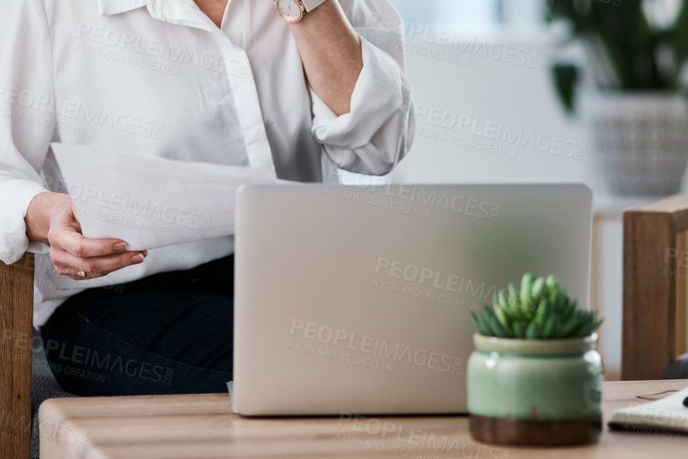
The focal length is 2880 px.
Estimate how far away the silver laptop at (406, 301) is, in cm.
265.6
